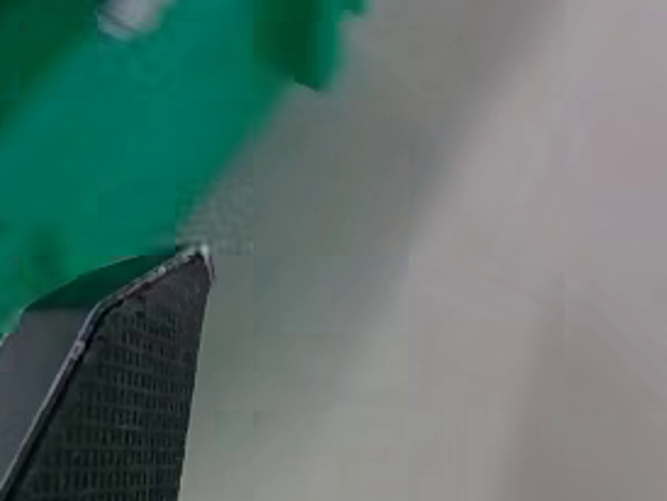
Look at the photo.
Question: farther from camera: the spot at pixel [590, 256] than the spot at pixel [142, 366]? Yes or no?
Answer: Yes

Question: Camera-to-spot at pixel [563, 49] range? Roughly is fine.
Answer: 0.23 metres

Question: Quick one: depth of the spot at pixel [439, 407]? Roughly is fine.
Answer: 0.19 metres

Question: At what distance from the camera does the spot at pixel [509, 400] appear? Roughly is fine.
Answer: 0.19 metres

